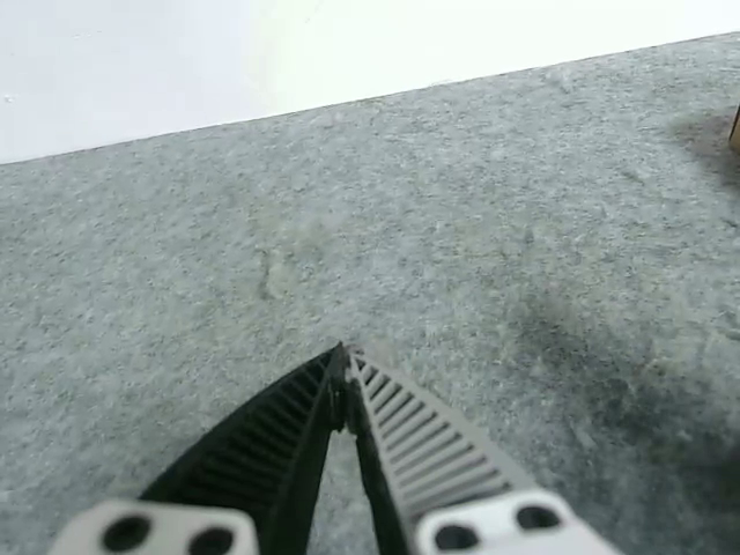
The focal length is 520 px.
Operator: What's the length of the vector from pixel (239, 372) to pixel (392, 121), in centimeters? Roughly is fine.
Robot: 24 centimeters
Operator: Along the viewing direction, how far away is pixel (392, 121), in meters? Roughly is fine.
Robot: 0.41 meters
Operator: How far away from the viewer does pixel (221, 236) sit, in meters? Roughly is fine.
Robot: 0.34 meters
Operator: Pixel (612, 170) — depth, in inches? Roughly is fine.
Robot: 12 inches
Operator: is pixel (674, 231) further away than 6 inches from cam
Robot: Yes
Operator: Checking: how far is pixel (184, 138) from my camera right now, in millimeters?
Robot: 453 millimeters
